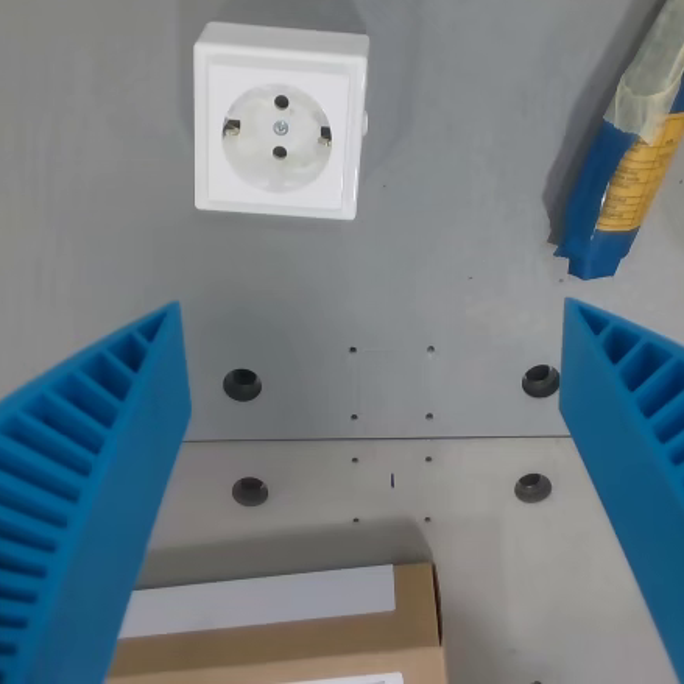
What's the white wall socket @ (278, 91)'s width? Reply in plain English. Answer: 6.1 cm
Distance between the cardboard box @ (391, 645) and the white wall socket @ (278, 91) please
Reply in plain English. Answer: My estimate is 25.5 cm.
